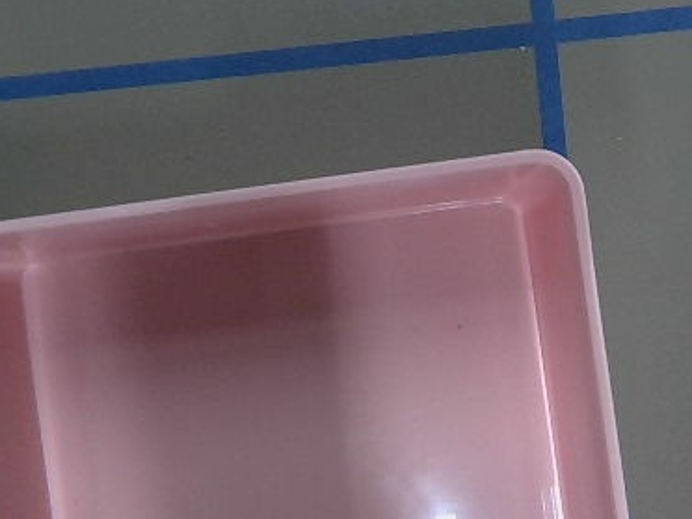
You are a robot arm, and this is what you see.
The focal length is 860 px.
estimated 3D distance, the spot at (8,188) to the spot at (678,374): 30.7 centimetres
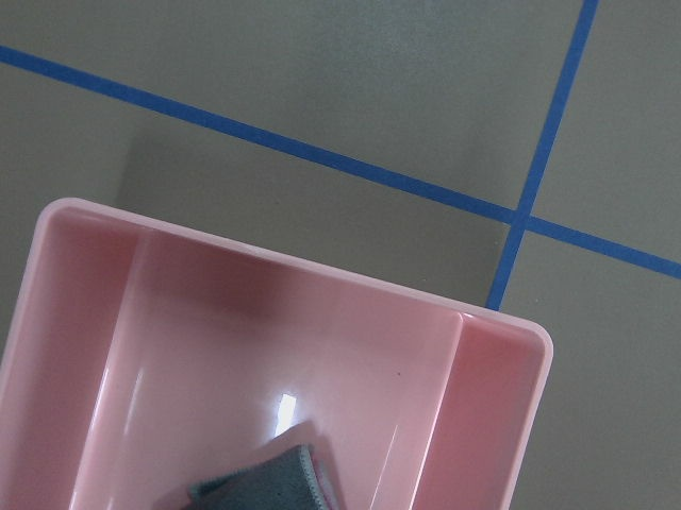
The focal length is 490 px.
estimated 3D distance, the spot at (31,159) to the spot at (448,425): 32.1 centimetres
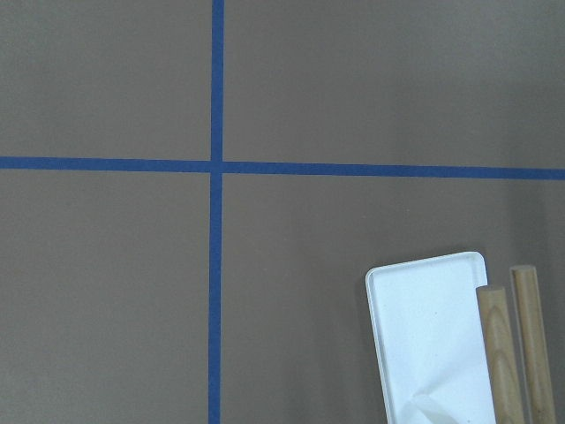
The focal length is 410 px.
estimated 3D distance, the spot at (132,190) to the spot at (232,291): 11.8 centimetres
